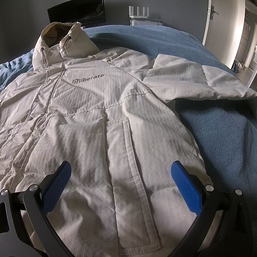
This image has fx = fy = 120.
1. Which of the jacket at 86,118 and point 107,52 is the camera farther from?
point 107,52
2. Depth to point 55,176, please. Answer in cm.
7.6 cm
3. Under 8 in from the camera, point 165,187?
yes
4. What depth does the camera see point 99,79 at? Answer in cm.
23.5 cm
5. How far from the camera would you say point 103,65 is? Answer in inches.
10.4 in
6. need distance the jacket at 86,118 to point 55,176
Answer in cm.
12.1 cm
